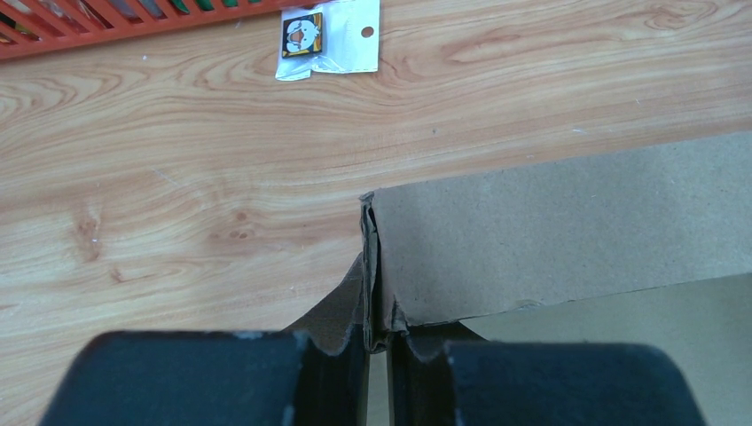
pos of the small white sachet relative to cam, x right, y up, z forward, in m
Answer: (-0.034, 0.112, 0.236)
